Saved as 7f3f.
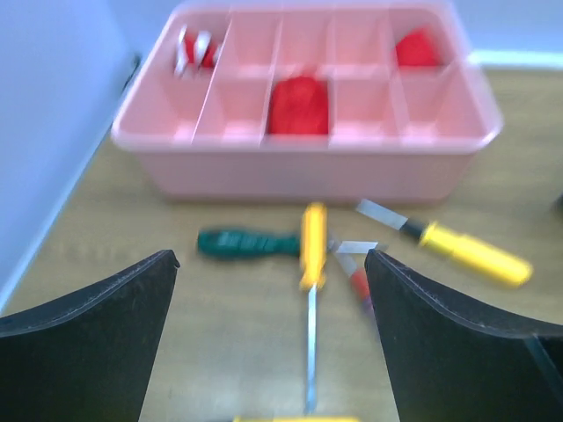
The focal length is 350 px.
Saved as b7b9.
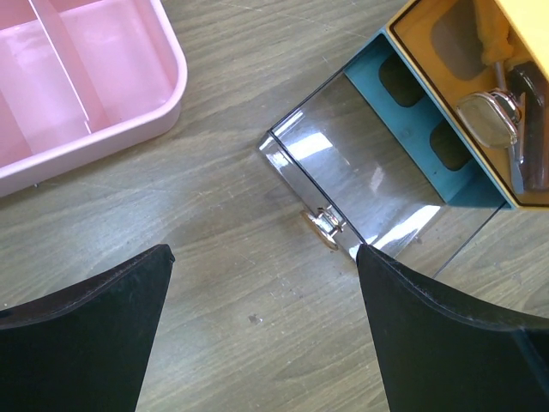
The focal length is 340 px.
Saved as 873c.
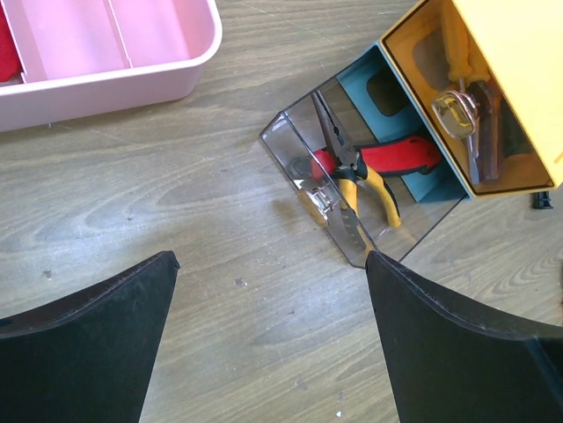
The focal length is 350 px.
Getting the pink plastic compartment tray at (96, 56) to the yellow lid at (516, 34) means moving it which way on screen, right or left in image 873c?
Right.
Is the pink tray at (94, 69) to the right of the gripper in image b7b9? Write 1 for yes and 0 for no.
0
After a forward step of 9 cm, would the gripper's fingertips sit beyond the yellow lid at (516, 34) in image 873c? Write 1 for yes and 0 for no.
0
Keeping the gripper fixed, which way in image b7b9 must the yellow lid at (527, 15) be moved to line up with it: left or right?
Left.
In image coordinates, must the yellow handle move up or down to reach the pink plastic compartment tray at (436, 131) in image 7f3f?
Up.
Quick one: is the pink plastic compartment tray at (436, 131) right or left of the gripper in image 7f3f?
Right.
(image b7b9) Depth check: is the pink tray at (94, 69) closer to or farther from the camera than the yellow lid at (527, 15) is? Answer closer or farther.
Farther.
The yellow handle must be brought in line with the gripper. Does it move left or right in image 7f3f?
Left.
